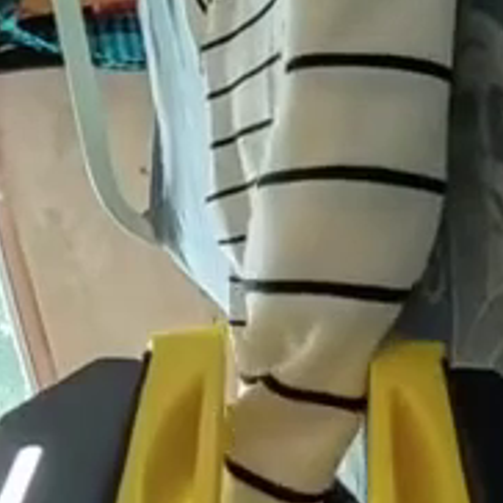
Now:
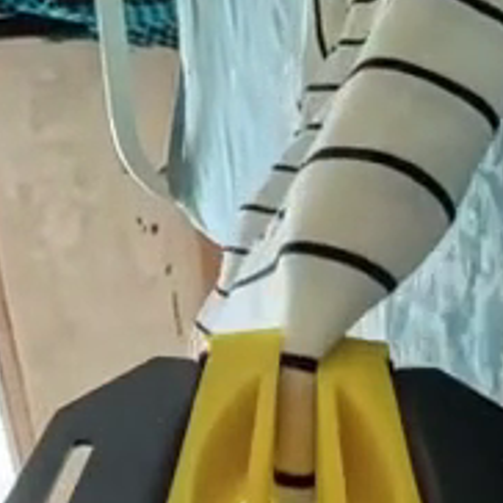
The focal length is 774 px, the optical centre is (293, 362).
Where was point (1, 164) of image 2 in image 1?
[28, 192]
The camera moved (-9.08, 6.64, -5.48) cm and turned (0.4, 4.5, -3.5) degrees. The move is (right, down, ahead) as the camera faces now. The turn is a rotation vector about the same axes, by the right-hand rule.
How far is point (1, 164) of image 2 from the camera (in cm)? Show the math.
Match in image 1: (28, 192)
Lens distortion: too large to triangulate
Estimated depth ≈ 343.4 cm
